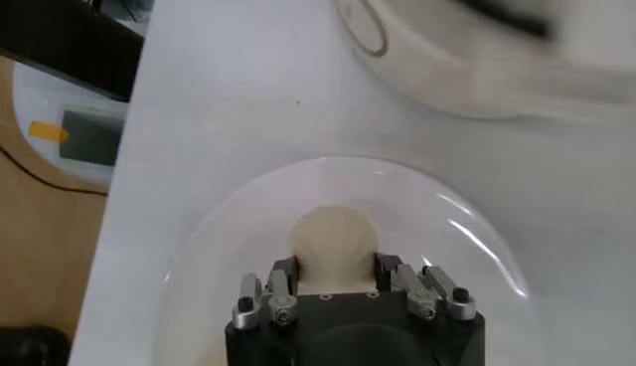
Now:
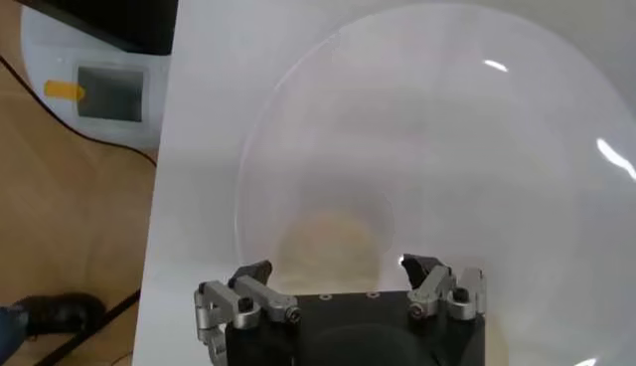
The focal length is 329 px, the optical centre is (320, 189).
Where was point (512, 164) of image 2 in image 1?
hidden
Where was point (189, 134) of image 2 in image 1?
[119, 248]
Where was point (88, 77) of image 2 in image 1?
[74, 122]
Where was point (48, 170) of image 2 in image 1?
[28, 200]
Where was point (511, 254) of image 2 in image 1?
out of view
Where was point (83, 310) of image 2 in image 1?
[46, 346]
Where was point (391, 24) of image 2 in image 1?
[308, 164]
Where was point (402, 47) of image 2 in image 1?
[319, 185]
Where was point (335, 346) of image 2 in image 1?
on the gripper
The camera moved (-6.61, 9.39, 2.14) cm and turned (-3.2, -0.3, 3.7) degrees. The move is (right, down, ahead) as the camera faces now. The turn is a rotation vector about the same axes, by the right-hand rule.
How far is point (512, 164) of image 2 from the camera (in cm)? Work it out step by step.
Same point in image 1: hidden, so can't triangulate
Estimated depth ≈ 26.6 cm
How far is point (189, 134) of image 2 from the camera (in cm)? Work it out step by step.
Same point in image 1: (119, 248)
Lens distortion: small
With the camera's turn undone = (119, 248) rotated by (3.2, 0.3, -3.7) degrees = (127, 242)
Disparity in y = 242 - 134 = 108 px
Pixels from centre = 242 - 189 = 53 px
Depth = (focal length × move down - pixels from centre × move ahead) / disparity = (329 × 9.39 - 53 × 2.14) / 108 = (3089.31 - 113.42) / 108 = 2975.89 / 108 = 27.6 cm
